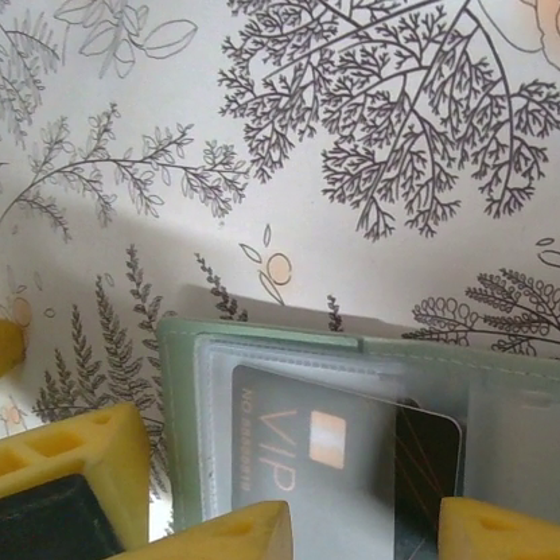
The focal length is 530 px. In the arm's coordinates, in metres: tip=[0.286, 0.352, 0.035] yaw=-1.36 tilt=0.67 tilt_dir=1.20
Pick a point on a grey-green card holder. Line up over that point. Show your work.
Grey-green card holder: at (182, 405)
Where the gripper would land: (407, 493)
Gap right in the image ~ -0.065 m
Gap up in the image ~ 0.011 m
Image right, in the arm's axes = (cos(yaw), sin(yaw)) = (cos(-1.36), sin(-1.36)) = (0.209, -0.978)
Image up, in the arm's axes = (-sin(yaw), cos(yaw)) = (0.978, 0.209)
Move = gap right * image right + gap up * image up = -0.065 * (0.209, -0.978) + 0.011 * (0.978, 0.209) = (-0.003, 0.066) m
Target = tip + move = (0.286, 0.352) + (-0.003, 0.066) = (0.283, 0.418) m
Length of the move = sqrt((-0.003)**2 + 0.066**2) = 0.066 m
Lined up to begin with (within 0.02 m)? 0.066 >= 0.02, so no
